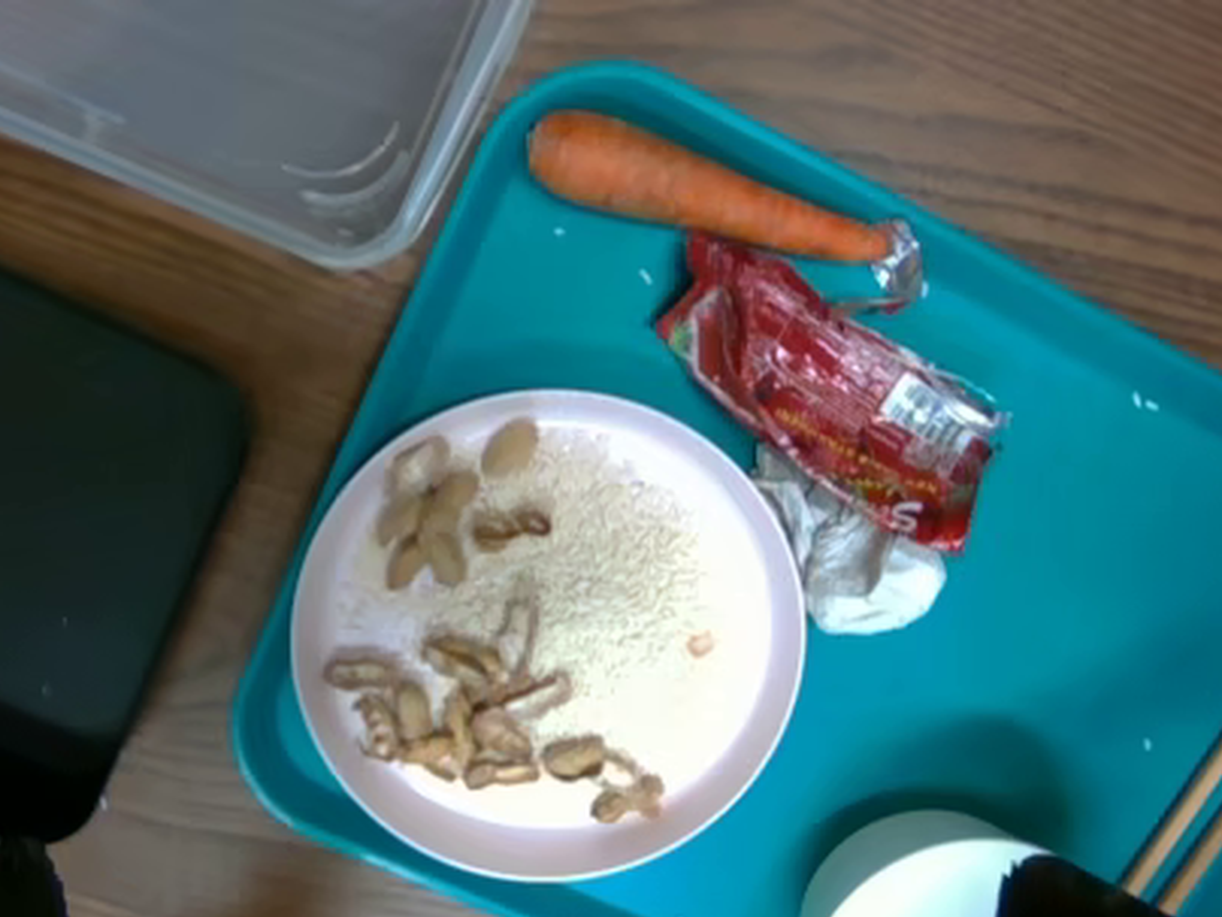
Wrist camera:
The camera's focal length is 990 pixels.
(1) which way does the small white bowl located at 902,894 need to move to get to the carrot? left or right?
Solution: left
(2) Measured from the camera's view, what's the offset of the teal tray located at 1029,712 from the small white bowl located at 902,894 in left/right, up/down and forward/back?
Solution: right: 1.9 inches, up: 3.0 inches, back: 0.3 inches
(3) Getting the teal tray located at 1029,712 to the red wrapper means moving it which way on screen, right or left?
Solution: left
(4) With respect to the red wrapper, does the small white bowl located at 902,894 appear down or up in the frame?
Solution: down
